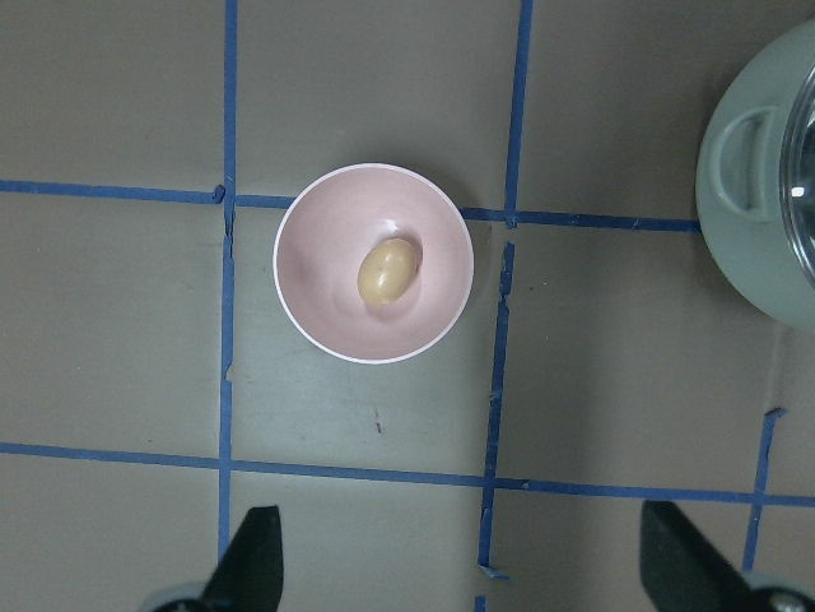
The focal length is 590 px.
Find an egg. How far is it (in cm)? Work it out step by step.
Location: (386, 274)
Edge pixels: (362, 297), (412, 246)
Apparent size = √((412 − 362)² + (297 − 246)²) = 71 px
Physical size ≈ 5.7 cm
Depth = focal length × physical size / apparent size = 590 × 5.7 / 71 = 47.4 cm
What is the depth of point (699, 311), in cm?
50.0
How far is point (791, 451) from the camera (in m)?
0.52
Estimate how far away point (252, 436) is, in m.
0.53
